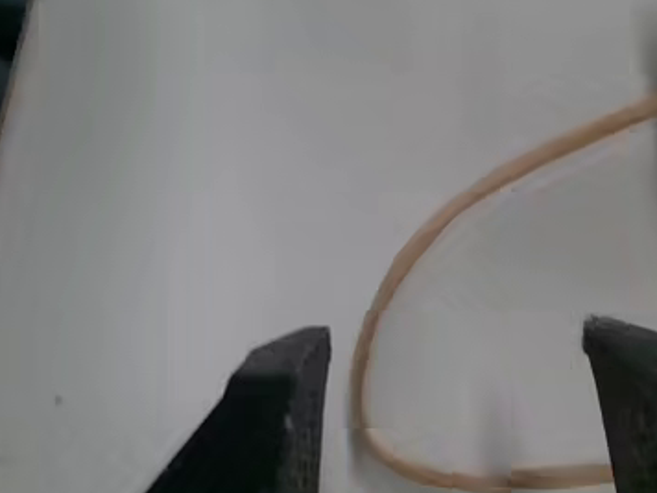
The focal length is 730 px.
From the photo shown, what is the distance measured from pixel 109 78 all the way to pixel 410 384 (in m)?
0.101

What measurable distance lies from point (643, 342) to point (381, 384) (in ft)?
0.256

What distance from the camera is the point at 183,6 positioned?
0.615 ft

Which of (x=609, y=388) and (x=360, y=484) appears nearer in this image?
(x=609, y=388)

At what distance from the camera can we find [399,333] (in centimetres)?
16.1

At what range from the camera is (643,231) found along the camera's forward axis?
0.180 meters

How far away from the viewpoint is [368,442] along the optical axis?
150mm

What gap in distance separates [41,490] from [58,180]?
66 millimetres

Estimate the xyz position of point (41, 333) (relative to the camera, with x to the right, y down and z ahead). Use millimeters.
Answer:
(-58, 18, 152)

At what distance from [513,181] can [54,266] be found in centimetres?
10.9

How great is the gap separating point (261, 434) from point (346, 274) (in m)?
0.094

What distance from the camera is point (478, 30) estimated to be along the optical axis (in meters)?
0.199

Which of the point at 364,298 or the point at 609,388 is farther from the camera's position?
the point at 364,298

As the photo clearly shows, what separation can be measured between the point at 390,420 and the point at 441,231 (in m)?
0.047

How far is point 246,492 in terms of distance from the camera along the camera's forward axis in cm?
6.7

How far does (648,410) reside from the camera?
76 mm

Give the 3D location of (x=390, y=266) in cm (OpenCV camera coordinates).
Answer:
(1.4, 0.5, 16.7)

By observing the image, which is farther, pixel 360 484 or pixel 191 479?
pixel 360 484

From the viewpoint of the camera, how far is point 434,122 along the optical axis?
0.604 ft

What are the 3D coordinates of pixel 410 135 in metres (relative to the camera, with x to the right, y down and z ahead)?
(0.021, -0.028, 0.182)

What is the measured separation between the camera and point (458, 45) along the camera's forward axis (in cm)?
19.5
